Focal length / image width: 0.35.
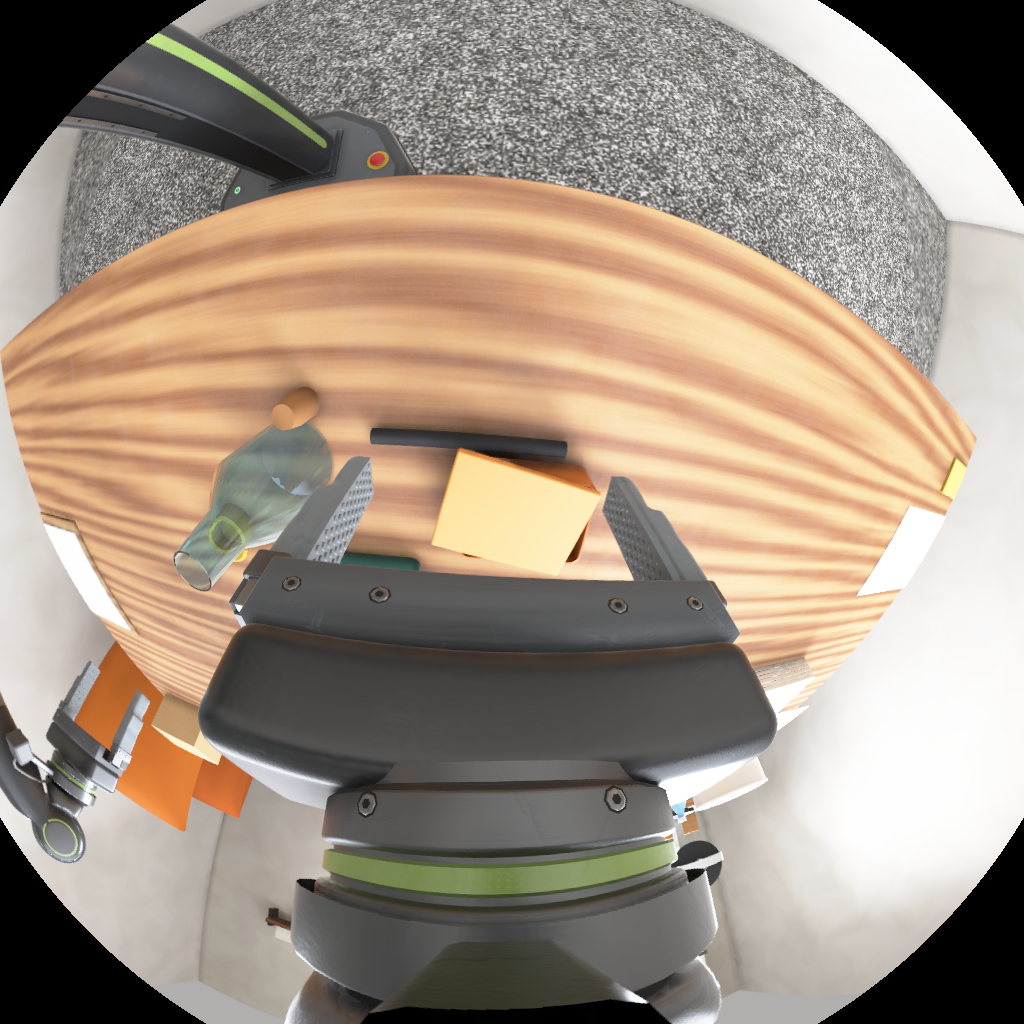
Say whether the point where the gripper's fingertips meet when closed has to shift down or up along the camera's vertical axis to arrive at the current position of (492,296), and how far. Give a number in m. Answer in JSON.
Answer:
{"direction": "up", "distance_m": 0.164}

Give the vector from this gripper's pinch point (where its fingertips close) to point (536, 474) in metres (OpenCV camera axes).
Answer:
(0.029, -0.018, 0.128)

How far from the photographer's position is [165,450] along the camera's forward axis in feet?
0.983

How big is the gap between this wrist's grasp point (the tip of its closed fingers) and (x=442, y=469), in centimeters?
19.0

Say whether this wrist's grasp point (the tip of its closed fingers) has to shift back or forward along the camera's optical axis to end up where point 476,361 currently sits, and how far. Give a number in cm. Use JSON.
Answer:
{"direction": "forward", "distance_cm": 12.5}

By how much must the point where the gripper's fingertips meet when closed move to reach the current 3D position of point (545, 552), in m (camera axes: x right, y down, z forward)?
(0.041, 0.051, 0.171)

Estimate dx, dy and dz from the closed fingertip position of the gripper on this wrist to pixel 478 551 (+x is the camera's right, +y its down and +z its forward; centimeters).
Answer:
(-2.2, 4.9, 16.7)

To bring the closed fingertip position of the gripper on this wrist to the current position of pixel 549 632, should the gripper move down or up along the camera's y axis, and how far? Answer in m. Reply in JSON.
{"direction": "down", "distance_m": 0.036}

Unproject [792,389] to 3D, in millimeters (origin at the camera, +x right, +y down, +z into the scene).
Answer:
(314, -137, 300)

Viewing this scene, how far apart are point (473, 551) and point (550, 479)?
0.326ft

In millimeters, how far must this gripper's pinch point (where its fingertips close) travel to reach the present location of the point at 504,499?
139

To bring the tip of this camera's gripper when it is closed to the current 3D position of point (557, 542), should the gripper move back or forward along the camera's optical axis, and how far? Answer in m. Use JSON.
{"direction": "forward", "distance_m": 0.166}

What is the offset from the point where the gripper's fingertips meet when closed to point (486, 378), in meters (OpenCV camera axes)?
(-0.013, -0.103, 0.134)

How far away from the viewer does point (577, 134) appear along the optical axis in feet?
1.934

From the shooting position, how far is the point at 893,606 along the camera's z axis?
116.6cm

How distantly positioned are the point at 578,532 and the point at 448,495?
0.398ft

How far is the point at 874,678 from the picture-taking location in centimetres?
117.8

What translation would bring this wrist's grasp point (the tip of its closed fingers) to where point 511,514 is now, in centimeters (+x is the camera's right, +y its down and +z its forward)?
(0.9, 1.5, 14.7)

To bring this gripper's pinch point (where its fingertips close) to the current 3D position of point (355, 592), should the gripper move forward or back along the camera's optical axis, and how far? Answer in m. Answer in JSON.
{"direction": "back", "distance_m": 0.095}

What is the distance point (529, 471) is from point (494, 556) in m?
0.092
